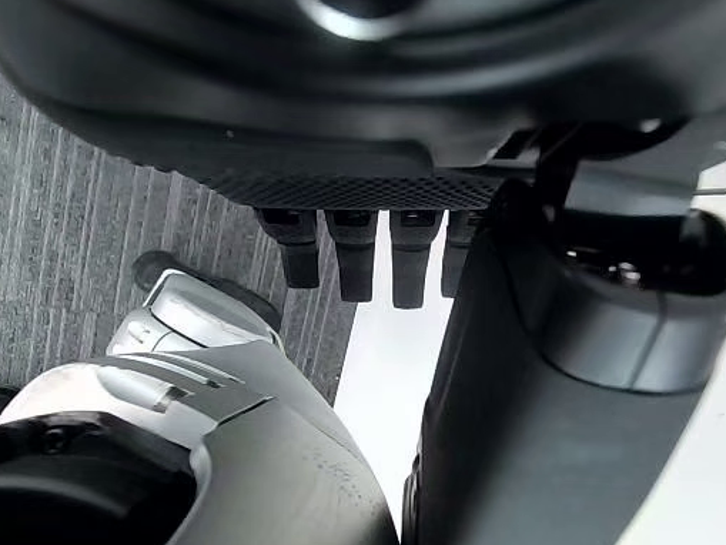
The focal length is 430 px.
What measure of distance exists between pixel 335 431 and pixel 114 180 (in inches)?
18.89

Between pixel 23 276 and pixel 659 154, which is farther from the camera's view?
pixel 23 276

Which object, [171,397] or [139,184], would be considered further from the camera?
[139,184]

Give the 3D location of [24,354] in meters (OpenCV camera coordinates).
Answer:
(-0.387, 0.095, 0.538)

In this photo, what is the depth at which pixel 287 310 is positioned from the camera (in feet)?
2.14

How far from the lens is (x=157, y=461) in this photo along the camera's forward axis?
0.10 meters

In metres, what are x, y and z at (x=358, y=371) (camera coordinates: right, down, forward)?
(-0.005, 0.147, 0.642)

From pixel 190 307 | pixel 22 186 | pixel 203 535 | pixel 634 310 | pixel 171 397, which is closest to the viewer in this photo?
pixel 634 310

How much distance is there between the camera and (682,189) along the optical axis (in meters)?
0.06

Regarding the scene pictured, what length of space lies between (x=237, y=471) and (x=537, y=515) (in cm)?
6.0

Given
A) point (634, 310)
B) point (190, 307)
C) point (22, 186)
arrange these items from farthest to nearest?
point (22, 186) → point (190, 307) → point (634, 310)

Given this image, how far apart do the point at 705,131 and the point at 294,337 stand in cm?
63.5

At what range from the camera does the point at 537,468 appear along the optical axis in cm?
6.3

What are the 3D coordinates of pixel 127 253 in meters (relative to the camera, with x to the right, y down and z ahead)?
(-0.274, -0.022, 0.537)

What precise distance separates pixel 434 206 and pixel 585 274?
47 millimetres

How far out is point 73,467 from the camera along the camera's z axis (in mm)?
83

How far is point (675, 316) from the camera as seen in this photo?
5.0cm

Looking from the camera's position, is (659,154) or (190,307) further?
(190,307)

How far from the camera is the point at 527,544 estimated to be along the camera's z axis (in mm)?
74

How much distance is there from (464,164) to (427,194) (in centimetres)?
2.1

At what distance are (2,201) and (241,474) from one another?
21.75 inches

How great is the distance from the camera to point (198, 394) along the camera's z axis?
0.12 metres

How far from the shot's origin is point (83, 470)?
84mm
